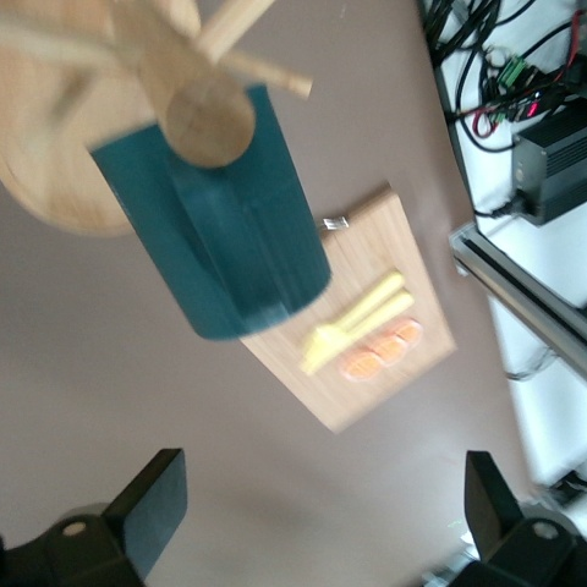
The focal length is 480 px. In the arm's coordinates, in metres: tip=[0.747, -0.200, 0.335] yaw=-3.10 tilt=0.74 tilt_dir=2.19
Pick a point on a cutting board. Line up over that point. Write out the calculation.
Cutting board: pixel (377, 245)
Going straight down, the gripper lands at: (158, 147)
Offset right in the image ≈ 0.204 m
Offset up in the image ≈ -0.154 m
Image right, in the arm's axes = (cos(yaw), sin(yaw)) = (cos(-3.10), sin(-3.10)) = (-0.999, -0.042)
Image up, in the arm's axes = (-sin(yaw), cos(yaw)) = (0.042, -0.999)
Move = offset right · image right + offset up · image up = 0.204 · (-0.999, -0.042) + (-0.154) · (0.042, -0.999) = (-0.210, 0.145) m
New position = tip + move = (0.747, -0.200) + (-0.210, 0.145) = (0.537, -0.055) m
Distance to move = √((-0.210)² + 0.145²) = 0.255 m
Already lined up (within 0.02 m)? 0.255 ≥ 0.02, so no
